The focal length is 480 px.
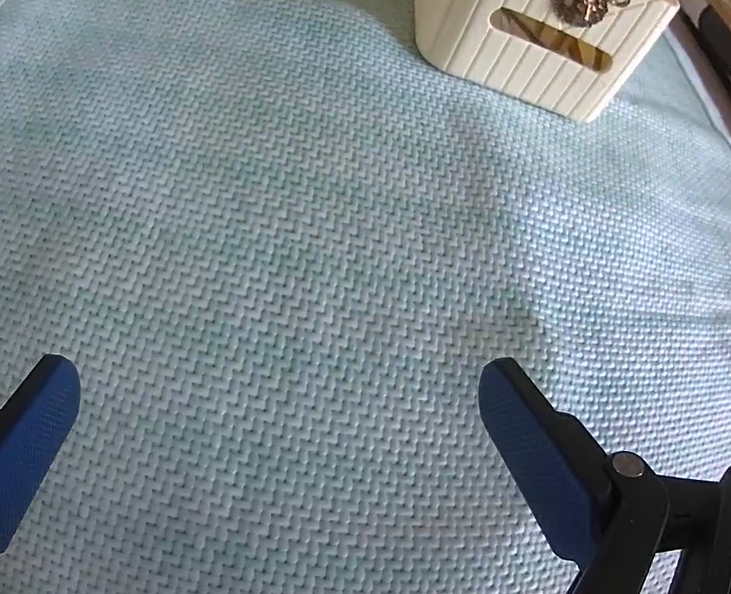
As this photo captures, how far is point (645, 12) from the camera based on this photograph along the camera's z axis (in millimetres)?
232

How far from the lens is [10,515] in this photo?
6.5 centimetres

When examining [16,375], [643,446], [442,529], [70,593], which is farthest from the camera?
[643,446]

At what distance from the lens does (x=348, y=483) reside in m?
0.19

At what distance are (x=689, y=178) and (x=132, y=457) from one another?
1.545ft

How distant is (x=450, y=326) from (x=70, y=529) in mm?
191

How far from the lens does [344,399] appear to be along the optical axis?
8.03 inches

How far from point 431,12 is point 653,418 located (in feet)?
0.97

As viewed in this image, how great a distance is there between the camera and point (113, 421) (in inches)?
6.73

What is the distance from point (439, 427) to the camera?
0.694 ft

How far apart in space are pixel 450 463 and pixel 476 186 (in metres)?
0.15

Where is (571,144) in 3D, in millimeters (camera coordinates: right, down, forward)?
(157, -105, 323)

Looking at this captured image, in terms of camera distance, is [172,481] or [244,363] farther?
[244,363]

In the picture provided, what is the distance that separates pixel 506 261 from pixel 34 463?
234mm

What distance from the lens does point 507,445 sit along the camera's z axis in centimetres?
10.4

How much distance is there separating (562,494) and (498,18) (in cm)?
27.9

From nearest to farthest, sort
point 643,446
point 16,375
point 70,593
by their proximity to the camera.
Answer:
point 70,593, point 16,375, point 643,446

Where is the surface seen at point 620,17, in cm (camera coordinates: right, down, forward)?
(17.3, -16.5, 24.0)

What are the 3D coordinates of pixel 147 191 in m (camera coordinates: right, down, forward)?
(-0.105, -0.050, 0.212)

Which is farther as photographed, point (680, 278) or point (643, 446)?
point (680, 278)

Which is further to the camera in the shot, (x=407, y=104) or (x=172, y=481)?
(x=407, y=104)

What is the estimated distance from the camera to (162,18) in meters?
0.26

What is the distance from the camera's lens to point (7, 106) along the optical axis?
0.667 feet
